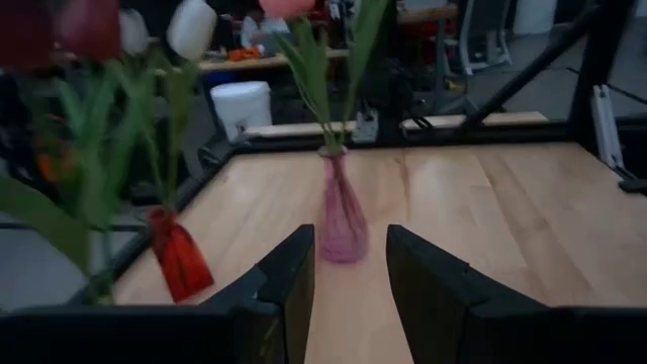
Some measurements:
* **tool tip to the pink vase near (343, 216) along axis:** 10.6 in
